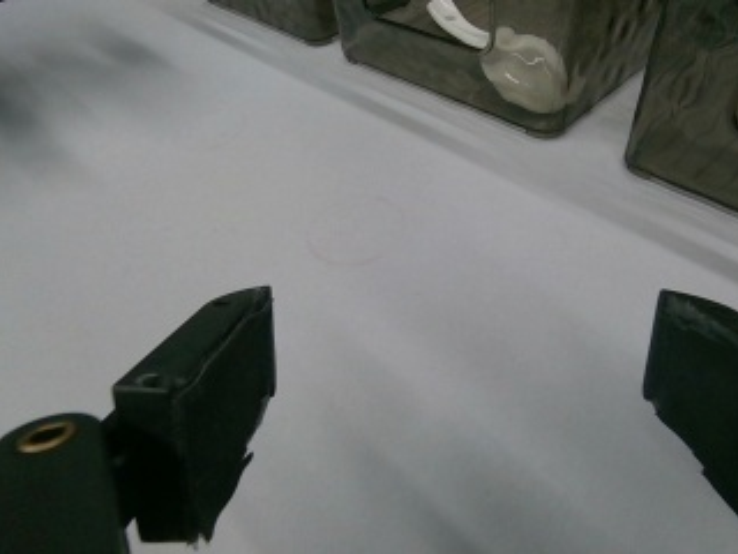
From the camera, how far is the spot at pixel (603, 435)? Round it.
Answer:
About 0.13 meters from the camera.
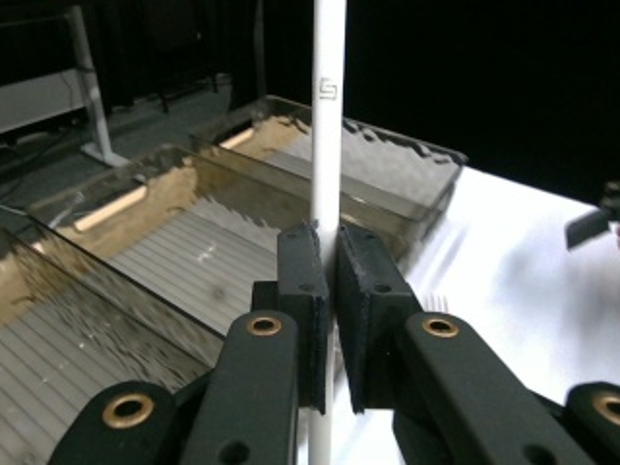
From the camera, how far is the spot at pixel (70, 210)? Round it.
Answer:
About 0.35 meters from the camera.
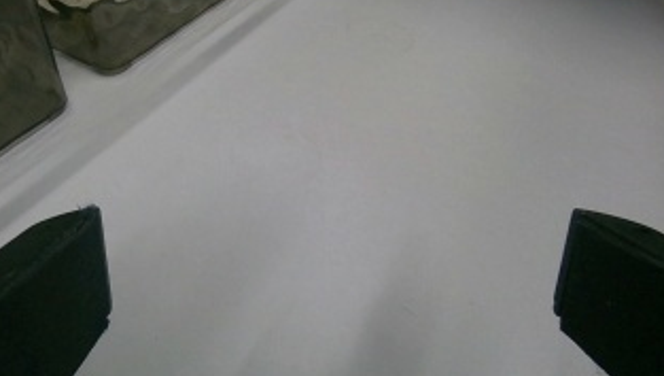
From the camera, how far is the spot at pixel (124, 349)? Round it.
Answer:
About 0.14 meters from the camera.
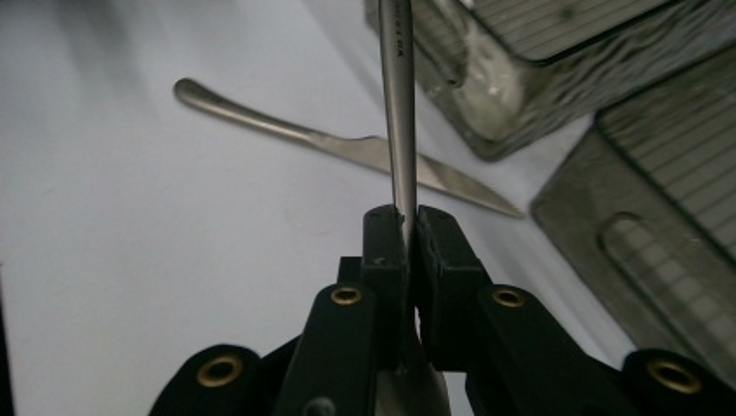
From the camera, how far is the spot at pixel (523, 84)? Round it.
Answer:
About 0.16 meters from the camera.
